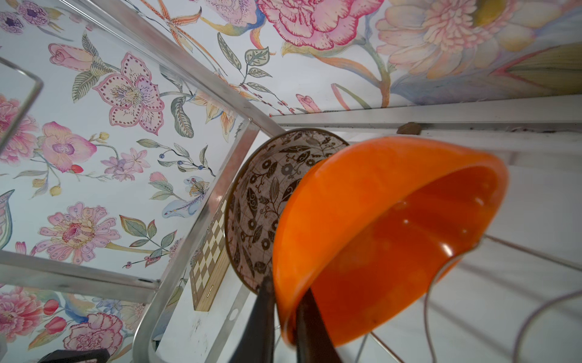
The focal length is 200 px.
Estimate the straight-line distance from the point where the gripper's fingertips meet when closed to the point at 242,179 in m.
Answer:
0.078

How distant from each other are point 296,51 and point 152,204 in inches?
21.40

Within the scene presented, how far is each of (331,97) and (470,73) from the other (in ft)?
0.602

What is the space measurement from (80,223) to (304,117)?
0.602m

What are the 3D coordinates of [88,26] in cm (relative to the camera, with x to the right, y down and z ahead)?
(-43.2, -30.4, 44.6)

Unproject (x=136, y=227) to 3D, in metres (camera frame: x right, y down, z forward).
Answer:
(-0.413, 0.138, 0.568)

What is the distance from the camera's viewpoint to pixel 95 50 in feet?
1.507

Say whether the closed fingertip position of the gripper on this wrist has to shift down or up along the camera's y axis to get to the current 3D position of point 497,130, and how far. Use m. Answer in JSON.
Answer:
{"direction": "up", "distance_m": 0.084}

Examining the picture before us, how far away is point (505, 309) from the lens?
4.94 inches

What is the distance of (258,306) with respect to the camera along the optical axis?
0.256 feet

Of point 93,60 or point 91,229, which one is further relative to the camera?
point 91,229

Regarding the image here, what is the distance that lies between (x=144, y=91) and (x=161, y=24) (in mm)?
183

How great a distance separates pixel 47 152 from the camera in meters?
0.455

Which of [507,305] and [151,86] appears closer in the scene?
[507,305]

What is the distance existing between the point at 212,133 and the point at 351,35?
493 mm

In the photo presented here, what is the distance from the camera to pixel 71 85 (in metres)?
0.452

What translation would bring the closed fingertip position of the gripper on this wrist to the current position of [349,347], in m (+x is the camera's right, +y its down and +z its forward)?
(0.060, 0.098, 0.091)

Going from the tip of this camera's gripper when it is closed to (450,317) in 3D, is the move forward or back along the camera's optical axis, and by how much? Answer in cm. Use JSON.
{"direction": "forward", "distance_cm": 4.8}

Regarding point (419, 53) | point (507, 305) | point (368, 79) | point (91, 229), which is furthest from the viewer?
point (91, 229)

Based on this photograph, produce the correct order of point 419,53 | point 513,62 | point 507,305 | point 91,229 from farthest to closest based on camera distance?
point 91,229 > point 419,53 > point 513,62 > point 507,305

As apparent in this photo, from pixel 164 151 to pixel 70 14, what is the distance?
1.037 ft

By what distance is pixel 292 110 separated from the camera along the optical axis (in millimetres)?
477

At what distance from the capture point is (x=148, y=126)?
21.09 inches

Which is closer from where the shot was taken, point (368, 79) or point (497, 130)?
point (497, 130)

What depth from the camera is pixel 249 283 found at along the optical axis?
5.45 inches

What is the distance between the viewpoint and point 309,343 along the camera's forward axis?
6.3cm

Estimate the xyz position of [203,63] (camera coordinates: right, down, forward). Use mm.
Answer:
(-191, -243, 480)
